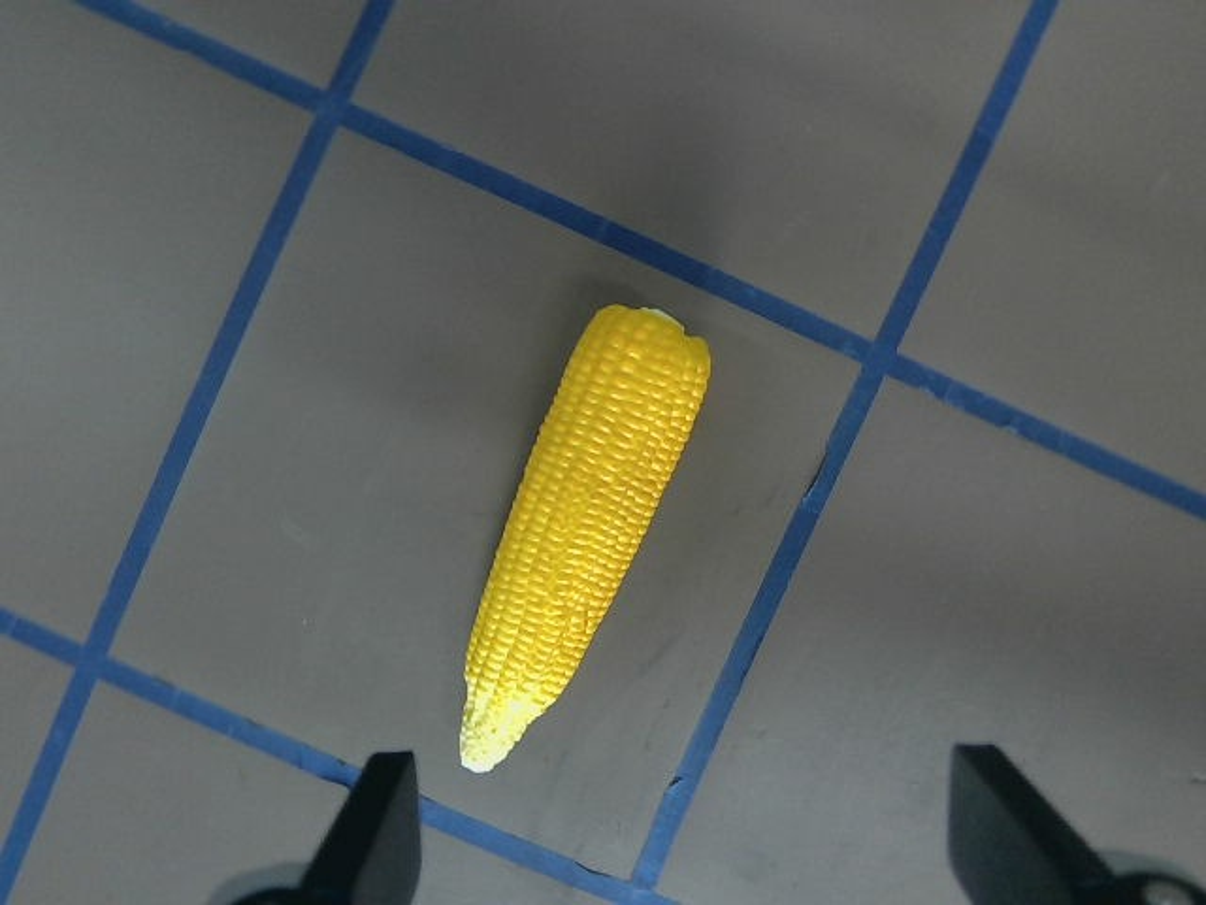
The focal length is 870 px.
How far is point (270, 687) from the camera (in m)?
0.348
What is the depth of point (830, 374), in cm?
34.5
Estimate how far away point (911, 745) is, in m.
0.352
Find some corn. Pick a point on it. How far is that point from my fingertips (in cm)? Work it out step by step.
Where the fingertips would meet: at (675, 768), depth ~ 16.0 cm
Corn: at (634, 381), depth ~ 30.0 cm
Forward = object depth - fingertip depth = 30.0 - 16.0 = 14.0 cm
Right of the fingertips ~ -0.4 cm
Down from the fingertips ~ -8.2 cm
Total distance = sqrt(forward**2 + right**2 + down**2) = sqrt(14.0**2 + (-0.4)**2 + (-8.2)**2) = 16.2 cm
